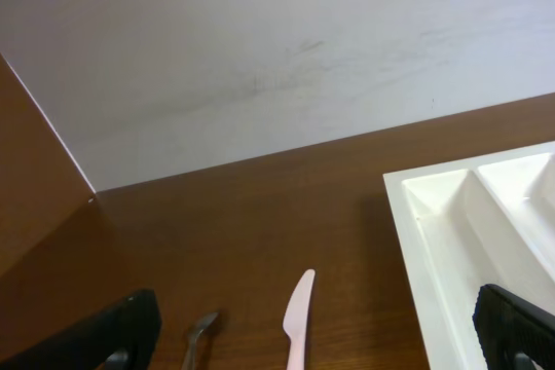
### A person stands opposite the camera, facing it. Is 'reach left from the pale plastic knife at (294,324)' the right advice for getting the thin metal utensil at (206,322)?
no

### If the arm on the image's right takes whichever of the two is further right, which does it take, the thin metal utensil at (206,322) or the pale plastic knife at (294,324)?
the pale plastic knife

